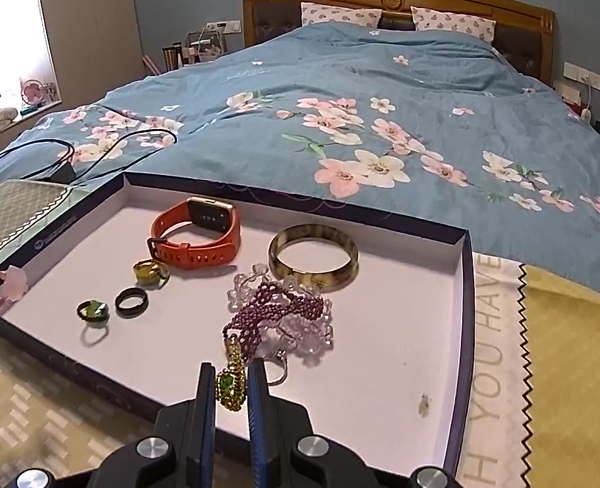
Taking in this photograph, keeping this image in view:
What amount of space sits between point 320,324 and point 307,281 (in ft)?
0.142

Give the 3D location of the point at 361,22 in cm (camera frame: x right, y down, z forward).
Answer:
(36.3, -114.4, 176.7)

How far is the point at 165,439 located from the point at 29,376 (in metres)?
0.167

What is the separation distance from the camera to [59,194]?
364 millimetres

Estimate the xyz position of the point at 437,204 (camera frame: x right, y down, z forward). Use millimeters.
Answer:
(183, -54, 489)

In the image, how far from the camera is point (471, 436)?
16.5 cm

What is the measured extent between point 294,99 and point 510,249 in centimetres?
52.7

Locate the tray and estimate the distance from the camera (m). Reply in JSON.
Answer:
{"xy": [466, 322], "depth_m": 0.200}

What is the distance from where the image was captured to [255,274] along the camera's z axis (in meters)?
0.244

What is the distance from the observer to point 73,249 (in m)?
0.282

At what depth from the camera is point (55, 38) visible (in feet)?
5.948

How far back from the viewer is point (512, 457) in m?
0.153

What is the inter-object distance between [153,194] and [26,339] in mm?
186

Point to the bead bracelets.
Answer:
[283,316]

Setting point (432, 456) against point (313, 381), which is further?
point (313, 381)

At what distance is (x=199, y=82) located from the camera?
1.145m

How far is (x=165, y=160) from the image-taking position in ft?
1.819

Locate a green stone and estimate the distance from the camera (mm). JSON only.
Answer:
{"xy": [228, 384], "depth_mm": 130}

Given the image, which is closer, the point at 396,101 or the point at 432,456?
the point at 432,456

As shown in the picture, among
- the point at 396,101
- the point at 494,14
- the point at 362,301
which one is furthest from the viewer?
the point at 494,14
